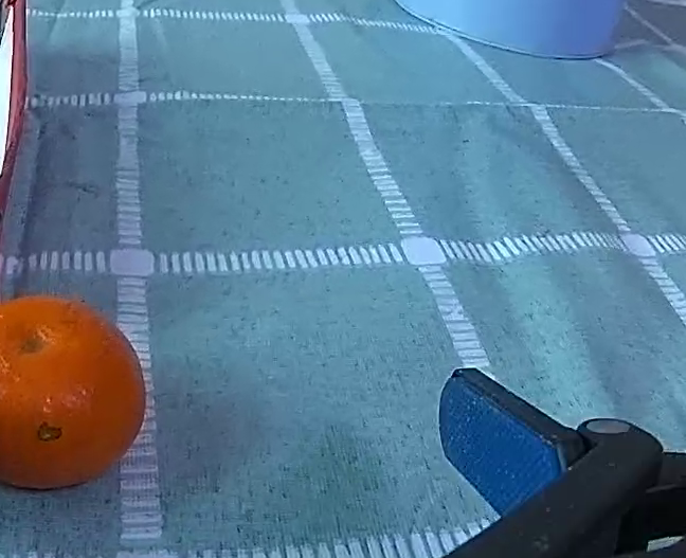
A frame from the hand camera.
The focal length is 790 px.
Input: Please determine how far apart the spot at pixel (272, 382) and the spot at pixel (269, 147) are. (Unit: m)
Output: 0.123
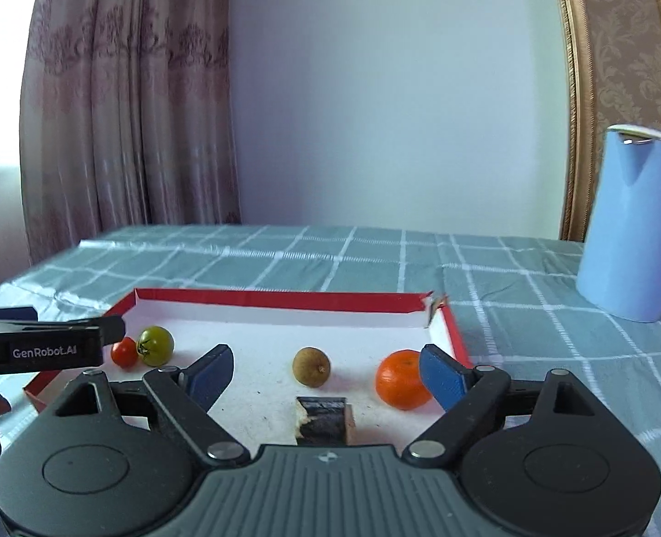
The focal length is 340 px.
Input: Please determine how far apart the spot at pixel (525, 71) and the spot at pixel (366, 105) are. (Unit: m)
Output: 0.542
